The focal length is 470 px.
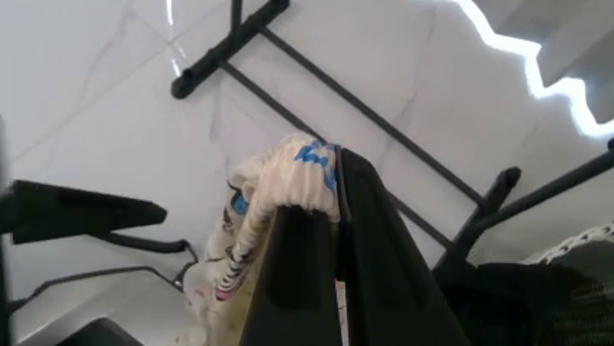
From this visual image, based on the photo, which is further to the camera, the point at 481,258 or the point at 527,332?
the point at 481,258

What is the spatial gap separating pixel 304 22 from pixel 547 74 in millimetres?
652

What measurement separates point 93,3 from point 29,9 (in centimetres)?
14.6

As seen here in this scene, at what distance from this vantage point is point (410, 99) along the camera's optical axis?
1.20 metres

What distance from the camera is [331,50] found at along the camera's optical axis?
1.21m

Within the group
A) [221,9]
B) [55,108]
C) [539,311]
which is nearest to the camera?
[539,311]

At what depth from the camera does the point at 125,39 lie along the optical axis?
1111mm

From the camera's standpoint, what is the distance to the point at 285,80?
1155mm

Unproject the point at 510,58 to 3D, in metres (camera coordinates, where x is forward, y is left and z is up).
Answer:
(1.290, -0.549, 0.309)

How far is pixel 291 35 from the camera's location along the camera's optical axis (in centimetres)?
120.8

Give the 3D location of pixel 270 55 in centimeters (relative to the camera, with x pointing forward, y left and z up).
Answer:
(117.2, 9.1, 29.2)

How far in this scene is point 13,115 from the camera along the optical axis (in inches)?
38.86

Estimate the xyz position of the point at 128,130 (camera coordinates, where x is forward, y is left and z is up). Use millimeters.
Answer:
(1032, 398, 96)

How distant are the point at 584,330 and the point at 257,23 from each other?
1006 mm

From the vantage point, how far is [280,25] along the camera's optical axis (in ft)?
3.98

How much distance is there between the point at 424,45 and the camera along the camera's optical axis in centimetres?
126.3

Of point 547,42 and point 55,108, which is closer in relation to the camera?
point 55,108

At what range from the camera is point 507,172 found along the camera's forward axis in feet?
3.79

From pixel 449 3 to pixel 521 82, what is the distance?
29.1cm

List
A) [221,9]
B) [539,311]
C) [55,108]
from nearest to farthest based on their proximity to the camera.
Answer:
[539,311] → [55,108] → [221,9]

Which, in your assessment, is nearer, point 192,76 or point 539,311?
point 539,311

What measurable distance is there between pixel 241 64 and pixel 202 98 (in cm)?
13.5

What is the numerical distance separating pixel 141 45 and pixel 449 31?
806 millimetres
